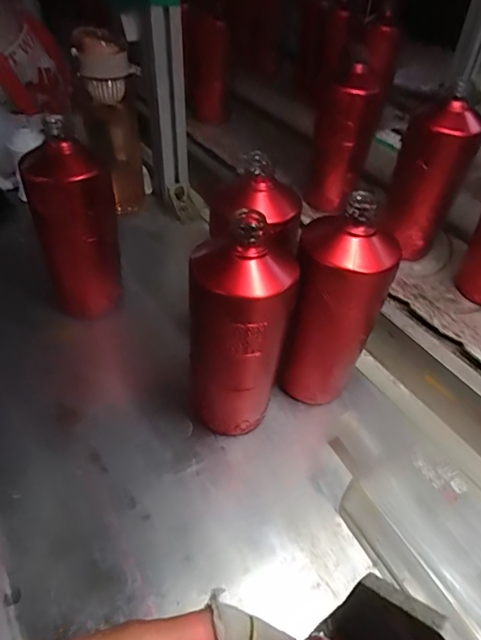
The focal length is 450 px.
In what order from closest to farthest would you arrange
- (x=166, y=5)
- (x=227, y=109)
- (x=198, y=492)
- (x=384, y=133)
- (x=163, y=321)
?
(x=198, y=492) → (x=163, y=321) → (x=166, y=5) → (x=384, y=133) → (x=227, y=109)

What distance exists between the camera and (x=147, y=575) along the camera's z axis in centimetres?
34.5

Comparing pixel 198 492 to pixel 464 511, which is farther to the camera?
pixel 198 492

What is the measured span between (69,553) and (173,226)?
49.7 centimetres

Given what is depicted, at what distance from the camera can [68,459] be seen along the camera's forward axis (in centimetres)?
40.5

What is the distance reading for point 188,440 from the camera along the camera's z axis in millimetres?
426

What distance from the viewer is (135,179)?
2.526ft

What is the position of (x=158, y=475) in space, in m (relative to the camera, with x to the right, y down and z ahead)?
(-0.072, 0.137, 0.397)

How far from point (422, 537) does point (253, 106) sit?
3.547 ft

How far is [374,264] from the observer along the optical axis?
354 mm

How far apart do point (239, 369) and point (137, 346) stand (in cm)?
19.8

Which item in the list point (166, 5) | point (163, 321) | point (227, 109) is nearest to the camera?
point (163, 321)

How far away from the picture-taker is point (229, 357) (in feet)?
1.164

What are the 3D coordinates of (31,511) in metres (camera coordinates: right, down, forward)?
(-0.171, 0.157, 0.371)

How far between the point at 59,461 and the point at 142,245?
38.6 centimetres

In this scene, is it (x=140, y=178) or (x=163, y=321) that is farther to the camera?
(x=140, y=178)

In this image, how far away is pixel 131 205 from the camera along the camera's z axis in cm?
77.9

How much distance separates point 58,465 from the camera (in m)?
0.401

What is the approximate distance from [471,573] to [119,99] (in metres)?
0.696

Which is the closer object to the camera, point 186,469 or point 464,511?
point 464,511

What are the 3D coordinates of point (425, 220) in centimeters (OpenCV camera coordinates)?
(23.5, -12.7, 57.7)

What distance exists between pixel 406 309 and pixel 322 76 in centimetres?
87.3

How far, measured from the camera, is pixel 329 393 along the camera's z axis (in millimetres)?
470
